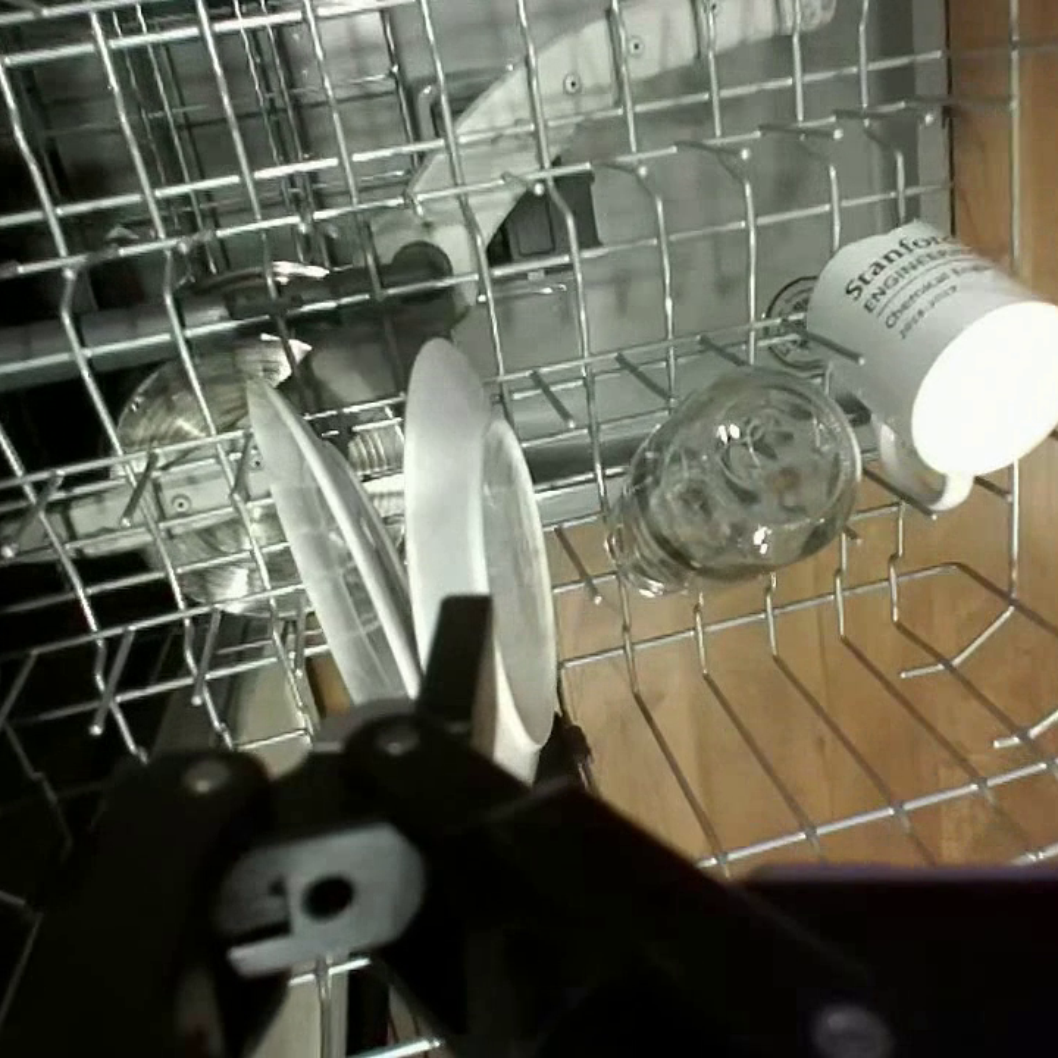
Query: In a horizontally flipped, selfie-style version of this photo, is the white cup on the right or left?
Result: Left
Query: To centre the white cup in view, should the wrist camera pan left or right?
Result: Right
